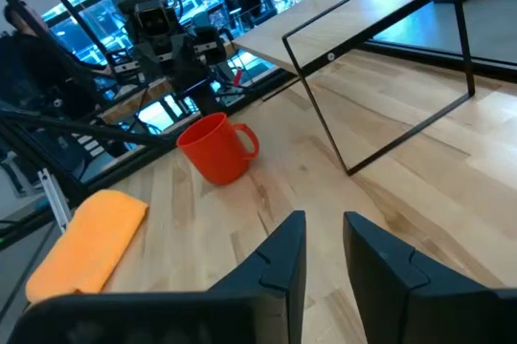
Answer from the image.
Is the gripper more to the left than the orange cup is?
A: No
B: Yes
A
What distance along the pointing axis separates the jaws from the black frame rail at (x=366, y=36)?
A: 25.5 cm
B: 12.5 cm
A
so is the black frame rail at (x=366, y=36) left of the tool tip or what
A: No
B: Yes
A
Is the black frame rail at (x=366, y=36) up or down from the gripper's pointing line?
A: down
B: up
B
